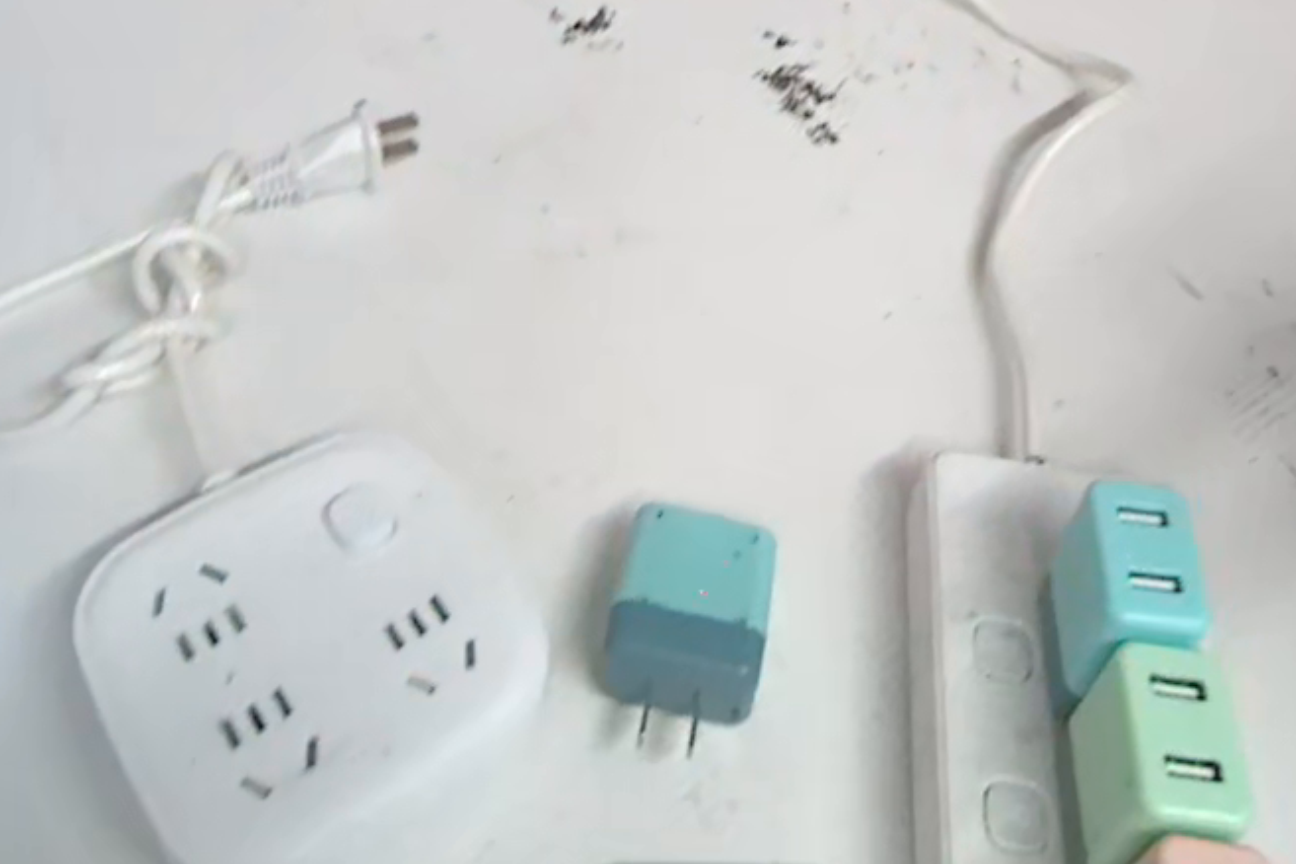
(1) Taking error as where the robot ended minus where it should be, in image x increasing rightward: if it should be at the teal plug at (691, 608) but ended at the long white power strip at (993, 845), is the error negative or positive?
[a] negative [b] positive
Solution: [b]
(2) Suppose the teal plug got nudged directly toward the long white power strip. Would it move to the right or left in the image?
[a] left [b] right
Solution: [b]
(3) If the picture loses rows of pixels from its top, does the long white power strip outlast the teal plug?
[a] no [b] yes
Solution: [b]
